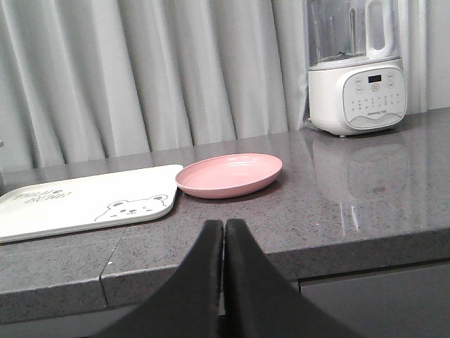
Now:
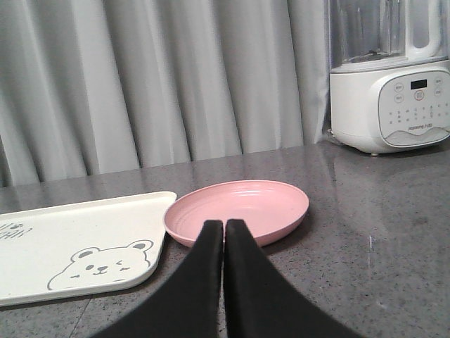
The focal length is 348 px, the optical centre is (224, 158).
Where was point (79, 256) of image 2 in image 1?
[114, 205]
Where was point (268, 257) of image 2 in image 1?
[251, 200]
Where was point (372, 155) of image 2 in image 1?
[340, 136]
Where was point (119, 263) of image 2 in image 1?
[144, 207]
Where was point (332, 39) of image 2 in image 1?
[310, 42]
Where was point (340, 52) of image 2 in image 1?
[316, 53]
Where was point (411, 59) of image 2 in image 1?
[371, 58]
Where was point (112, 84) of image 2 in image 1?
[127, 81]
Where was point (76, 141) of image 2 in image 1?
[96, 128]
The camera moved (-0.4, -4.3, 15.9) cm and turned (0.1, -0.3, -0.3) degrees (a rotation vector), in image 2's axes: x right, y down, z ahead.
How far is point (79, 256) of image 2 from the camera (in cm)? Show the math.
Match in image 1: (114, 205)
Lens distortion: small
Corrected for the turn = (114, 205) rotated by (-0.1, 0.3, 0.3) degrees = (116, 205)
Disparity in y = 205 - 256 = -51 px
Pixels from centre = 205 - 158 = 47 px
Depth = (focal length * move down - pixels from centre * move ahead) / disparity = (348 * (-4.3) - 47 * 15.9) / (-51) = (-1496.4 - 747.3) / (-51) = -2243.7 / (-51) = 44.0 cm
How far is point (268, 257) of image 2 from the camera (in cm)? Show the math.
Match in image 1: (251, 200)
Lens distortion: small
Corrected for the turn = (251, 200) rotated by (-0.1, 0.3, 0.3) degrees = (253, 201)
Disparity in y = 201 - 257 = -56 px
Pixels from centre = 201 - 158 = 43 px
Depth = (focal length * move down - pixels from centre * move ahead) / disparity = (348 * (-4.3) - 43 * 15.9) / (-56) = (-1496.4 - 683.7) / (-56) = -2180.1 / (-56) = 38.9 cm
